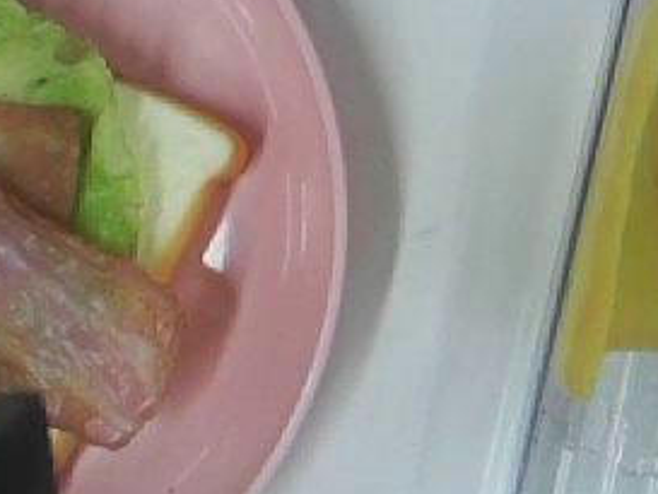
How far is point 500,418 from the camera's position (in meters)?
0.31

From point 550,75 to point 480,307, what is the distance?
6.1 centimetres

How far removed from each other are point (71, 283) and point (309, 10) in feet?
0.30

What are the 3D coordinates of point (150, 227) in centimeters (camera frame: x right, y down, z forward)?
(-4.3, -0.5, 28.9)

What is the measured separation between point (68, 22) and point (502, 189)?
11.9 centimetres

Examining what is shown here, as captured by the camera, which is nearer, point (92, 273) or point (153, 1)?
point (92, 273)

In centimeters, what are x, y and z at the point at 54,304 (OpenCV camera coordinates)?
(-6.3, 1.3, 28.1)

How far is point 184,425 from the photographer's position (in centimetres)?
31.0

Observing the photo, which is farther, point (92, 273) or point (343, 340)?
point (343, 340)

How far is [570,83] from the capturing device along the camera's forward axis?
301 millimetres

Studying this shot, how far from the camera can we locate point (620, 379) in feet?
0.99

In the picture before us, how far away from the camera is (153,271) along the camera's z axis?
292mm

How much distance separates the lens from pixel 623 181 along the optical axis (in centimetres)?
24.1

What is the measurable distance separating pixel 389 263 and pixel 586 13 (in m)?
0.08

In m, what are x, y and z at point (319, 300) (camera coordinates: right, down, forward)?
(-0.002, 0.012, 0.287)

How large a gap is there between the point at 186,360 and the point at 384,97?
0.275 ft

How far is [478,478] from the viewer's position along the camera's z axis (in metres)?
0.31

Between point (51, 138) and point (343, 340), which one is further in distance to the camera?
point (343, 340)

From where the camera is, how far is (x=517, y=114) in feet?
0.99

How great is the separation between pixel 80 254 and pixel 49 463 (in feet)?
0.53

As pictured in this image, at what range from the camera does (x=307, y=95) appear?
28.9 centimetres
